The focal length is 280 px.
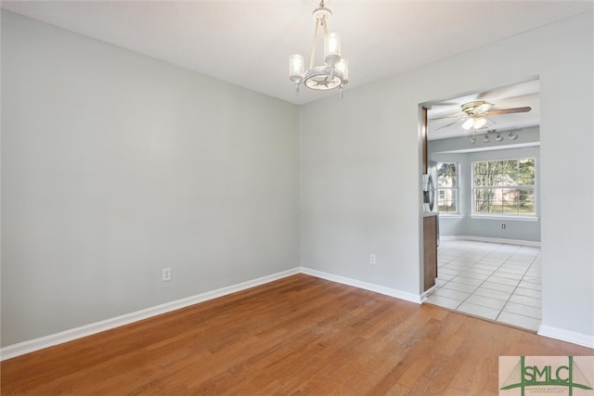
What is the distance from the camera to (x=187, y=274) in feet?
9.96

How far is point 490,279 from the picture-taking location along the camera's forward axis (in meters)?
3.89

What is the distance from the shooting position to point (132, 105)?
2645mm

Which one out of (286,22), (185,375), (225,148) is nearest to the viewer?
(185,375)

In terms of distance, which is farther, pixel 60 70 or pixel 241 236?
pixel 241 236

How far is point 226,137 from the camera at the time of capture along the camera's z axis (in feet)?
11.1

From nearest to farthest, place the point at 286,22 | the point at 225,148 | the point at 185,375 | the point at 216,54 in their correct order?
the point at 185,375
the point at 286,22
the point at 216,54
the point at 225,148

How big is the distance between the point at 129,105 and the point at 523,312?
4296 mm

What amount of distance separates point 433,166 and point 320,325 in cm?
622

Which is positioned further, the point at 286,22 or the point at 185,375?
the point at 286,22

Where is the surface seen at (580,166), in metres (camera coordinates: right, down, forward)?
(2.19, -0.24, 2.16)

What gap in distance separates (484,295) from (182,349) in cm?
325

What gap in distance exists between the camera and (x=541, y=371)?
6.07 feet

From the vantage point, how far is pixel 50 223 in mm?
2227

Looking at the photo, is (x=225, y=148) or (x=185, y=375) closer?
(x=185, y=375)

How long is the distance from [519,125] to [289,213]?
5.28 meters

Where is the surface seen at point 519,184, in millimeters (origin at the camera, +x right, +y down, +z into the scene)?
(5327, -334, 6703)

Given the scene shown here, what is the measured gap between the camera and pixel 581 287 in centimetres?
217

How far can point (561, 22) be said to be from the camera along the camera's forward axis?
7.33 feet

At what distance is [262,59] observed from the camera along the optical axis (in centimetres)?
285

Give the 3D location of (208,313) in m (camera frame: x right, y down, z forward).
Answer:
(-0.89, 1.16, 2.80)

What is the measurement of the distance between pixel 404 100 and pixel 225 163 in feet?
7.19

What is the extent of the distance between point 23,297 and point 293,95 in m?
3.45
